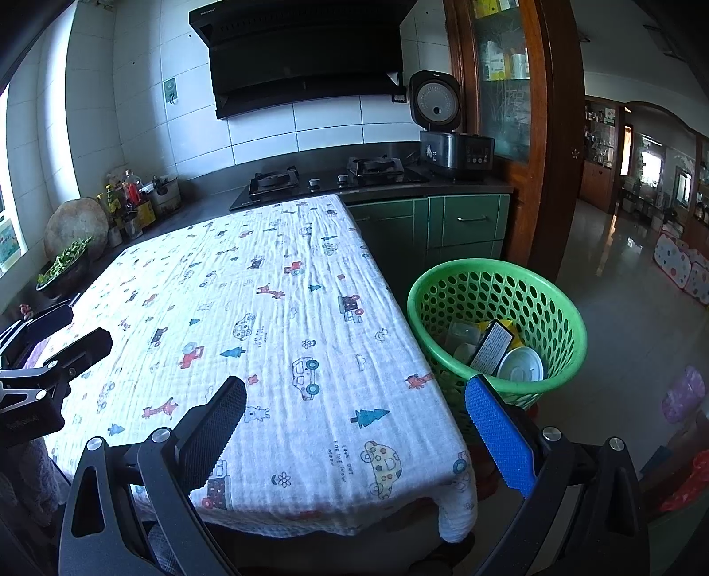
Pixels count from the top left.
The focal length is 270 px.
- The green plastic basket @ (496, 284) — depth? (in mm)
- Roughly 438 mm.
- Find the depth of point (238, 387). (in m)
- Looks like 0.096 m.
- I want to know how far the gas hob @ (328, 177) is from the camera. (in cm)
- 107.7 cm.
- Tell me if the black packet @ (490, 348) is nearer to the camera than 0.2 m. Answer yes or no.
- no
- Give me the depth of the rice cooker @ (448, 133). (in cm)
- 84.2 cm or so.
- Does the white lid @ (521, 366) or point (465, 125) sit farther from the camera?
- I'd go with point (465, 125).
